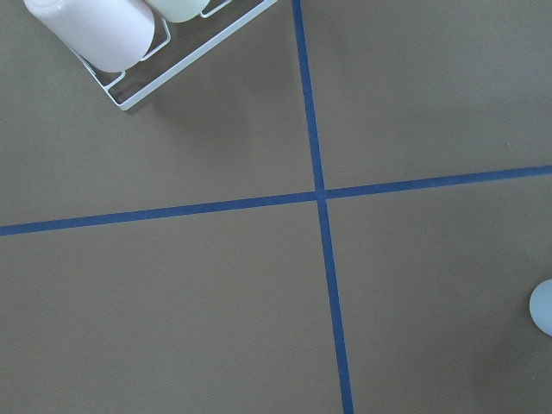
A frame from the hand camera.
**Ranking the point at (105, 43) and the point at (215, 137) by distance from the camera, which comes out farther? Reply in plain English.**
When the point at (105, 43) and the point at (215, 137) are compared by camera distance, the farther is the point at (215, 137).

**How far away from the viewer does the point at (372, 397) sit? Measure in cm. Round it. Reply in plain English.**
The point at (372, 397) appears at a camera distance of 40 cm.

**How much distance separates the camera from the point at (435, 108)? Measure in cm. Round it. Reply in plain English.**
Looking through the camera, the point at (435, 108) is about 44 cm away.

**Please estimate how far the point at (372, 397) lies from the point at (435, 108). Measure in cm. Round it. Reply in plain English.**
The point at (372, 397) and the point at (435, 108) are 31 cm apart.

